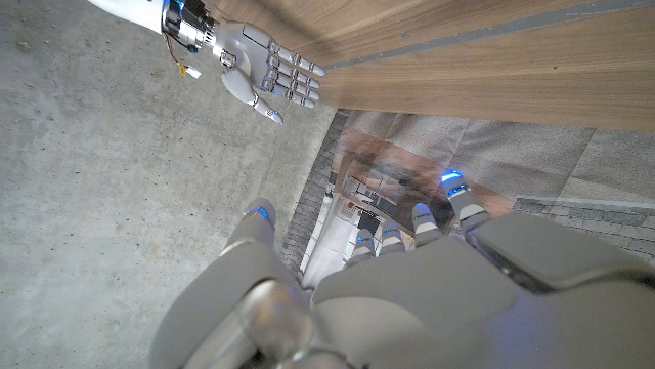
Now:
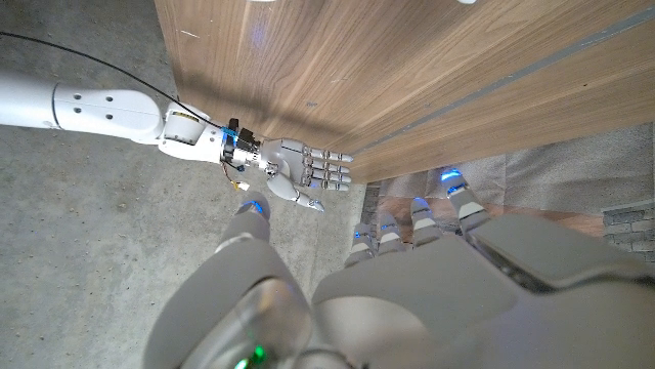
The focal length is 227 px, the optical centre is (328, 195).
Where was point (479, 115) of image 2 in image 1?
[452, 66]
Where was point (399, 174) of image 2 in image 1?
[368, 108]
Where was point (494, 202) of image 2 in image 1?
[441, 163]
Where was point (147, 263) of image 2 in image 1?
[68, 127]
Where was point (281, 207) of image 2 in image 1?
[238, 107]
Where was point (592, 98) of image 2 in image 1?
[556, 85]
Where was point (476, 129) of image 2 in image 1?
[447, 82]
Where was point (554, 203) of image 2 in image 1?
[486, 179]
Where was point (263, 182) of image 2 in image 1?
[218, 71]
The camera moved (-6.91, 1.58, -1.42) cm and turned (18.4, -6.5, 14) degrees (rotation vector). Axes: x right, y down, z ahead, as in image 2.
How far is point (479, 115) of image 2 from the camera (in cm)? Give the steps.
In image 1: (452, 66)
Lens distortion: small, but non-square pixels can throw off triangulation
Depth: about 43.0 cm
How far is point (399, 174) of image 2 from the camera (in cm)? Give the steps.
In image 1: (368, 108)
Lens distortion: small, but non-square pixels can throw off triangulation
Depth: about 84.9 cm
